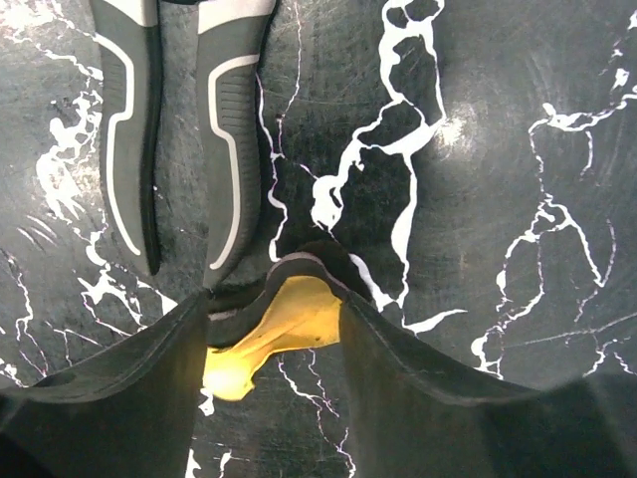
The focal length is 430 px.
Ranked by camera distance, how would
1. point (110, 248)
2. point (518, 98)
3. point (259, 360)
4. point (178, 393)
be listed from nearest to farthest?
point (178, 393) < point (518, 98) < point (259, 360) < point (110, 248)

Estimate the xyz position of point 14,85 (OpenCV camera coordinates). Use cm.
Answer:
(-10.8, -5.5, 14.2)

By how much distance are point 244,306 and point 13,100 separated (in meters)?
0.113

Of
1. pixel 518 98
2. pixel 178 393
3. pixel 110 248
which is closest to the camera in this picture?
pixel 178 393

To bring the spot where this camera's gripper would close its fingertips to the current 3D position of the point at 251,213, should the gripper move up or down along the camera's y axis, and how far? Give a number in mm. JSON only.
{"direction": "up", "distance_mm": 29}

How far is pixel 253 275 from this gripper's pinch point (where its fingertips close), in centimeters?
2.7

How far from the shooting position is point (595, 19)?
0.119 metres

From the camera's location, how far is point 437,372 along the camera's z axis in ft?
0.267

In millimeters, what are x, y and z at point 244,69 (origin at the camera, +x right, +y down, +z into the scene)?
(-22, -49, 123)

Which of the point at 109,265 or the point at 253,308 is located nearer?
the point at 253,308

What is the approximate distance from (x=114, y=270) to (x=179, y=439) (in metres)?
0.104

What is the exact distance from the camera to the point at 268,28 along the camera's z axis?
126mm

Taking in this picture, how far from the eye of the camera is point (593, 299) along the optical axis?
0.529 ft

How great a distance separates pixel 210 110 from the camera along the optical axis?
0.129 meters

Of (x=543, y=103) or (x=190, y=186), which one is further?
(x=190, y=186)

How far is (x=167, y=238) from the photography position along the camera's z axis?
6.62 inches

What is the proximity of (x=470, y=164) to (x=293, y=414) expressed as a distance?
5.76 inches

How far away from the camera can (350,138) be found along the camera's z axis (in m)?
0.141

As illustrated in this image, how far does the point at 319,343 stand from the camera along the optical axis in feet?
0.504

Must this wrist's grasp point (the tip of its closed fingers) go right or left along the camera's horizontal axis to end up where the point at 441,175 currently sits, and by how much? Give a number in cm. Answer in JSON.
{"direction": "right", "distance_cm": 5.5}

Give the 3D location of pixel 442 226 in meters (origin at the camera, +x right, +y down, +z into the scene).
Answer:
(0.042, -0.004, 0.153)

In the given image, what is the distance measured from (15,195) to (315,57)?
0.134m

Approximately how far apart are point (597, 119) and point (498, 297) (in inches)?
2.65

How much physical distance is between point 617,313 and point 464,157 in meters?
0.084

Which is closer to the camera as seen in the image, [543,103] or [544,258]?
[543,103]

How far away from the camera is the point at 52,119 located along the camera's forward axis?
0.147 meters

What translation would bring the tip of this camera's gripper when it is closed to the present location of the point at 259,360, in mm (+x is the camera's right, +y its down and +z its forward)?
(-5, 23, 3)
